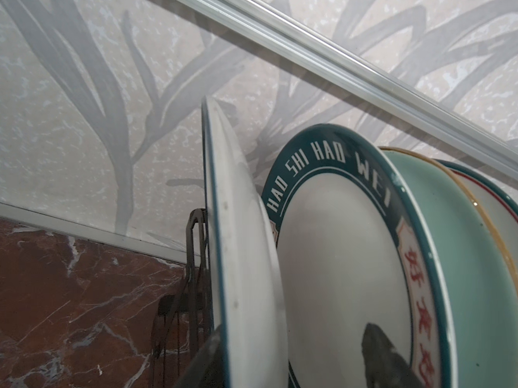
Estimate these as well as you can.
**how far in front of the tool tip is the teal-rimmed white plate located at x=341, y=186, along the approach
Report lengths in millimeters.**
78 mm

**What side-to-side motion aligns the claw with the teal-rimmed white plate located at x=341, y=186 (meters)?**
0.026 m right

